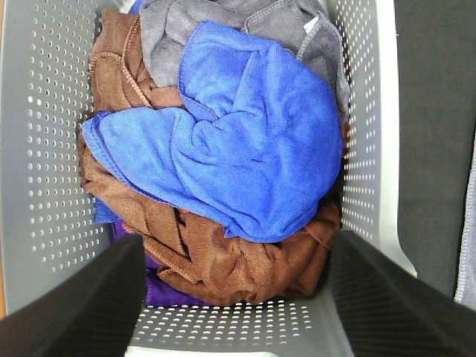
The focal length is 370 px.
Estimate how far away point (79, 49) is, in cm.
34.5
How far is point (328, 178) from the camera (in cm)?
33.2
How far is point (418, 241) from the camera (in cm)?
38.0
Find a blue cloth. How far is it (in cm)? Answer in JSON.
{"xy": [248, 160], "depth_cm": 33.8}
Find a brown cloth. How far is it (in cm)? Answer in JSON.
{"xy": [222, 271], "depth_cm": 32.7}
